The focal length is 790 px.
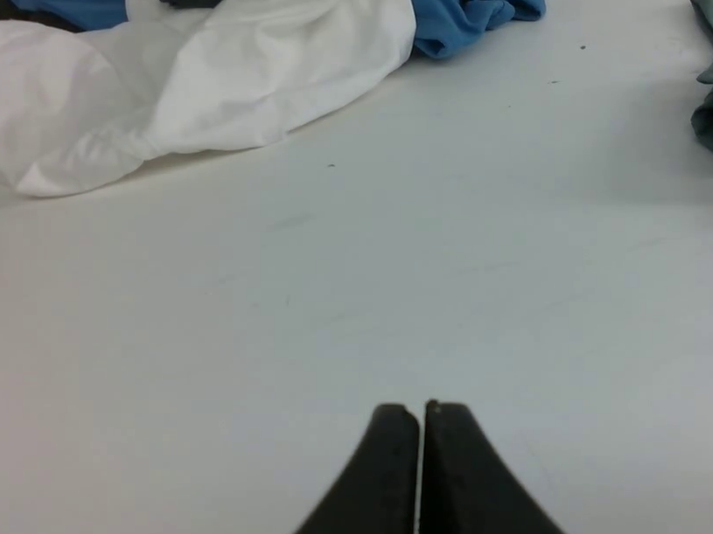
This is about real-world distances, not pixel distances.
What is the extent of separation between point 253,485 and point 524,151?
222 millimetres

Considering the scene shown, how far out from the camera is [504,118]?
1.400 feet

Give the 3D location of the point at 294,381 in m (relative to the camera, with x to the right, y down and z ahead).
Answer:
(-0.023, 0.043, 0.301)

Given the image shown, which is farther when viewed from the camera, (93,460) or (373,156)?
(373,156)

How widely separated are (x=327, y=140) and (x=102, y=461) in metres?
0.216

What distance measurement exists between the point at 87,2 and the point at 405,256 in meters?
0.350

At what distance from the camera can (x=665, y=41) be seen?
467 millimetres

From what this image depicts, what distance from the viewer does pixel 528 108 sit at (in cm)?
43.0

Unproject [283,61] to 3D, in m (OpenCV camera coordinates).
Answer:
(-0.041, -0.117, 0.451)

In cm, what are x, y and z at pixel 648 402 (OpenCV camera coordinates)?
(10.1, 4.7, 26.8)

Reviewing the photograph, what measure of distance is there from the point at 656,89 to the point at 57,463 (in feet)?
1.141

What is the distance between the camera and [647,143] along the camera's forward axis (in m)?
0.389

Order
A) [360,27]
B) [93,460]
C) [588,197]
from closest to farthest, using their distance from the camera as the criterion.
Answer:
1. [93,460]
2. [588,197]
3. [360,27]

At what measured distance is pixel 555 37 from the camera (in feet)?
1.614

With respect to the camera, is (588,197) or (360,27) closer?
(588,197)

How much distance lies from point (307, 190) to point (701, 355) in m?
0.202

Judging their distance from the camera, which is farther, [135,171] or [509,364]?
[135,171]

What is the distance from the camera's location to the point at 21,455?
29.2cm

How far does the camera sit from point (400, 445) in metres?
0.099

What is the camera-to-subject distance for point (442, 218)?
1.201ft

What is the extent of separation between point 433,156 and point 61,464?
0.739 feet

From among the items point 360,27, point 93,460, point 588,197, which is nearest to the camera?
point 93,460

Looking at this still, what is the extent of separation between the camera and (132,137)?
0.408 meters
